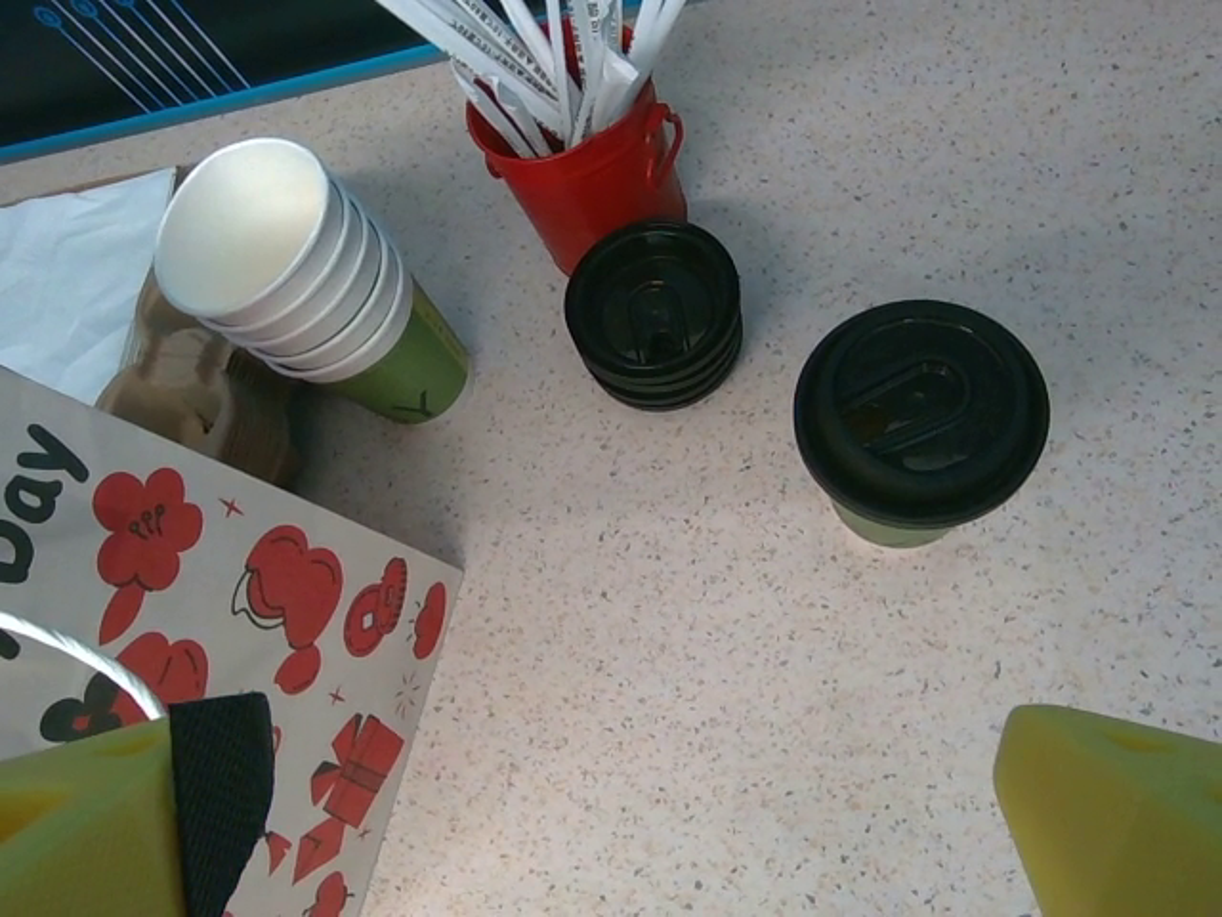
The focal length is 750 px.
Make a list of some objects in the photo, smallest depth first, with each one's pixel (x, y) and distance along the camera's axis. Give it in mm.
- paper gift bag: [203, 577]; 256 mm
- stack of black lids: [909, 413]; 267 mm
- stack of paper cups: [258, 243]; 327 mm
- white paper stick packet: [621, 83]; 339 mm
- red bucket: [623, 174]; 381 mm
- white paper stick packet: [493, 115]; 382 mm
- white paper stick packet: [505, 96]; 383 mm
- stack of black lids: [653, 310]; 391 mm
- white napkin: [75, 266]; 519 mm

